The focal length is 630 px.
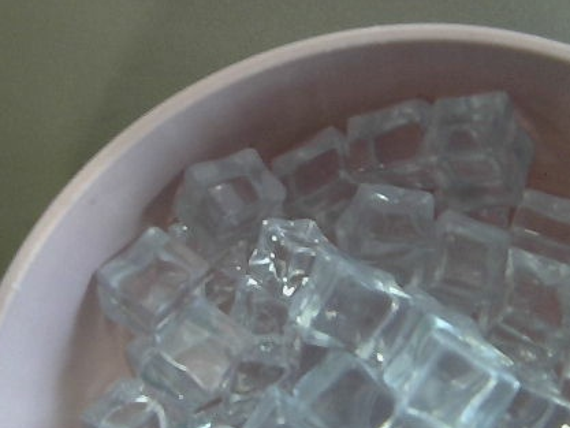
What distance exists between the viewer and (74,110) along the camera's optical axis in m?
0.223

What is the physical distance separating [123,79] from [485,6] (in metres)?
0.133

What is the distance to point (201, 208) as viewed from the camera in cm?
18.1

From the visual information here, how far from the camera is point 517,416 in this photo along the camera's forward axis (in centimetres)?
17.3

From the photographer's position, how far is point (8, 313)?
13.2 cm

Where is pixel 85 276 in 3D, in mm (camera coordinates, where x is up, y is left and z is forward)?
(-17, 54, 169)

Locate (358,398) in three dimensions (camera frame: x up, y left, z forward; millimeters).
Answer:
(-49, -20, 174)

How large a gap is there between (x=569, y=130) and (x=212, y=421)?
12.3cm

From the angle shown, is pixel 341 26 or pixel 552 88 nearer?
pixel 552 88

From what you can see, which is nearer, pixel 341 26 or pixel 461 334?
pixel 461 334

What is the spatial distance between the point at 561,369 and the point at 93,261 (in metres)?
0.131

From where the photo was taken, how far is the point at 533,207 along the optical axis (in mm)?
192

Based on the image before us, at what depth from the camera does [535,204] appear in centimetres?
19.2

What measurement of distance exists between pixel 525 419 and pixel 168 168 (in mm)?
116

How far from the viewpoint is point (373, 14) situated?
22.6 centimetres

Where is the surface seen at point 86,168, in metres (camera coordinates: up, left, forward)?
(0.009, 0.041, 0.130)

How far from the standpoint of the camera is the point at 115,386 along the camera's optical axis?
0.626 feet

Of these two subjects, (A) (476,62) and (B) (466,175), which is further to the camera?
(B) (466,175)

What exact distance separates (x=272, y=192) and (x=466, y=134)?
0.056m

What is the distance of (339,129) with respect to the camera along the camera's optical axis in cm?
18.8

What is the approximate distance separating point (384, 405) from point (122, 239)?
0.085m

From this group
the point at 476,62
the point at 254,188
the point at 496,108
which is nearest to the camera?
the point at 476,62

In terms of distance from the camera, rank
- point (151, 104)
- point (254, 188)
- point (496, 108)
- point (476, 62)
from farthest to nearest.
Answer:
point (151, 104), point (254, 188), point (496, 108), point (476, 62)
